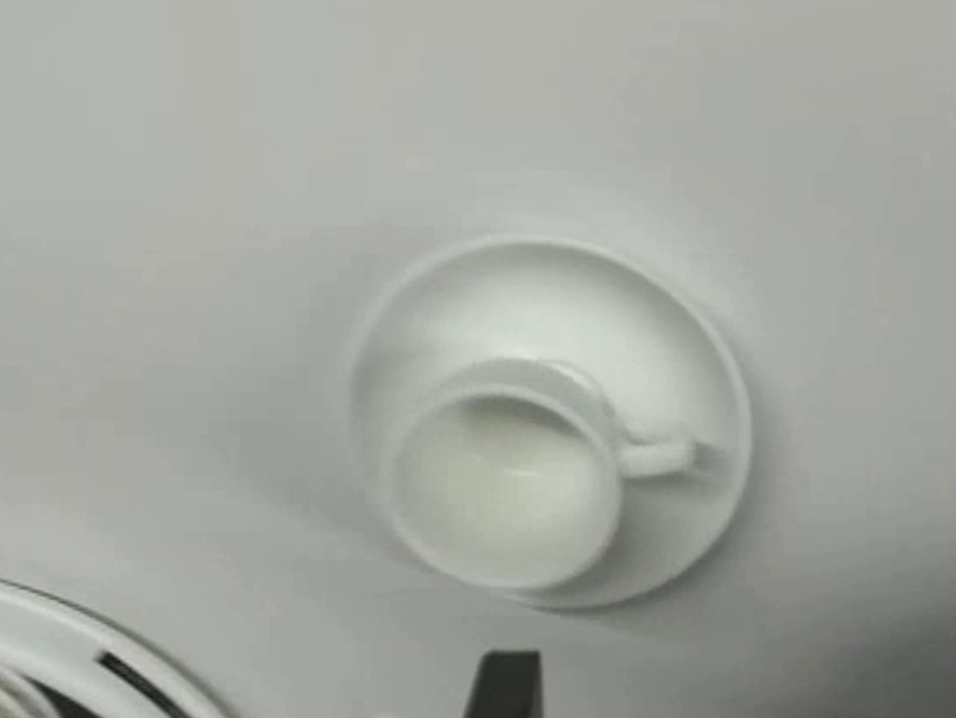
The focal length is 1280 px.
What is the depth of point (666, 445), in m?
0.381
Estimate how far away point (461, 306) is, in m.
0.376
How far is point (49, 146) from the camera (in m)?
0.371
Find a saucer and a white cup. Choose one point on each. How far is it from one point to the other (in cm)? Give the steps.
Saucer: at (520, 299), depth ≈ 37.2 cm
White cup: at (503, 492), depth ≈ 37.3 cm
Difference in the image plane ≈ 5.7 cm
Depth difference = 37.3 − 37.2 = 0.1 cm
Total distance = √(difference in the image plane² + depth difference²) = √(5.7² + 0.1²) = 5.7 cm
